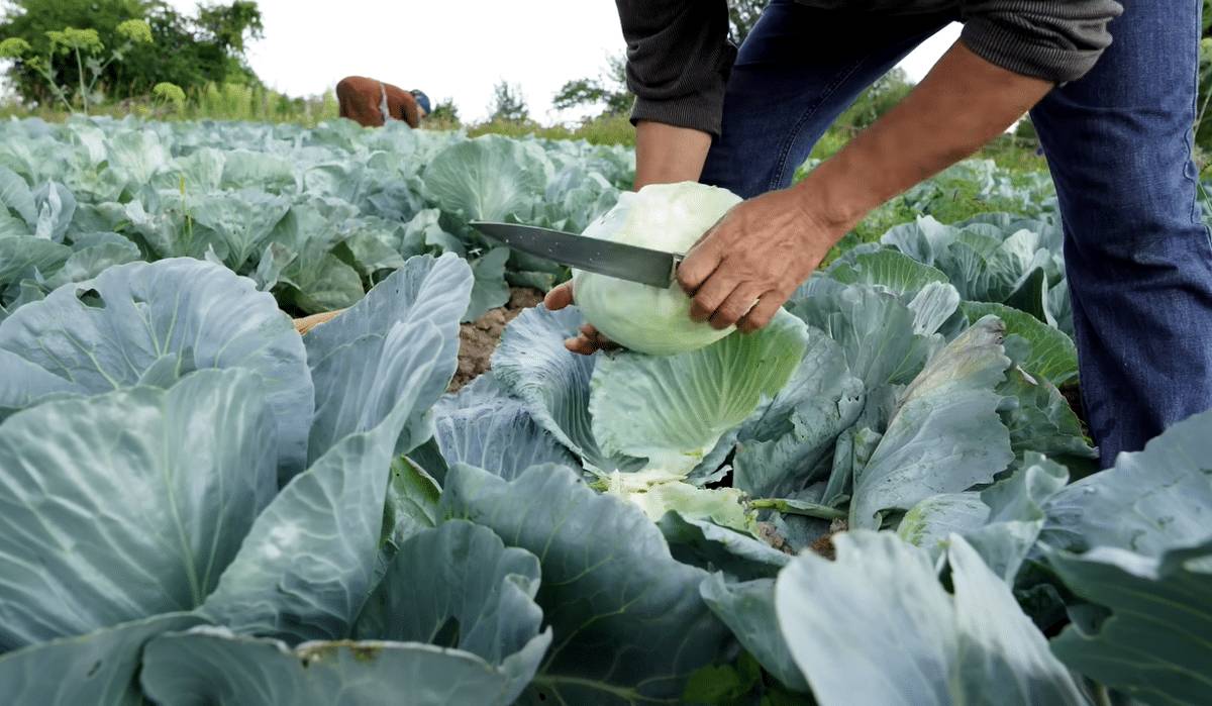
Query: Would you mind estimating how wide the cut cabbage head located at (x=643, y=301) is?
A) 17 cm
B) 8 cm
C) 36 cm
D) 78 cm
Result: A
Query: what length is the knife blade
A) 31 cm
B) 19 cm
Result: B
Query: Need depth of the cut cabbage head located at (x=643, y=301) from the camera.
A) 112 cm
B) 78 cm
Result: A
